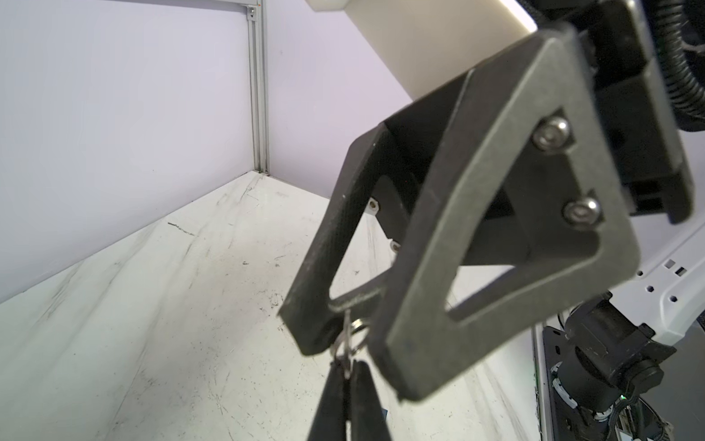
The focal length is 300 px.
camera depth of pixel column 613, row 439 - 37 cm.
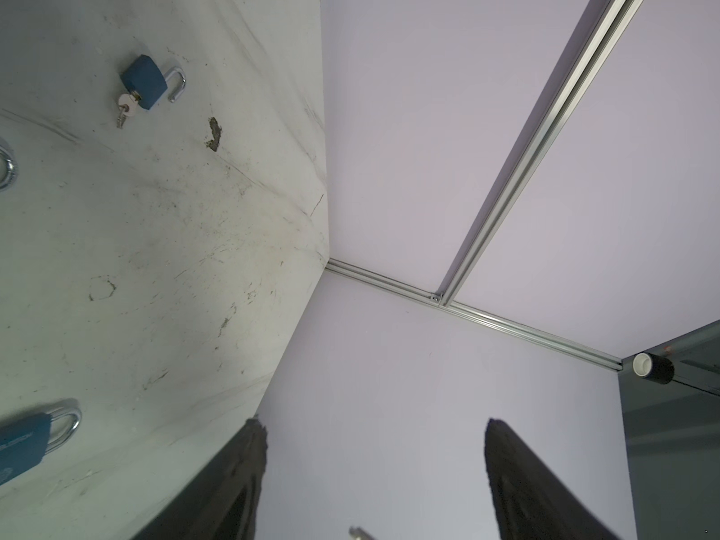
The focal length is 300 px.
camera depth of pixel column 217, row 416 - 54 cm.
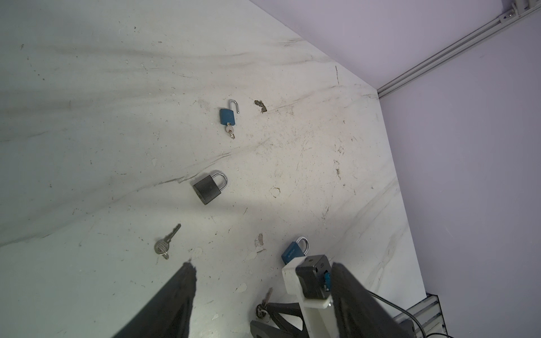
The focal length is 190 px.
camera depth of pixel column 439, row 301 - 61 cm.
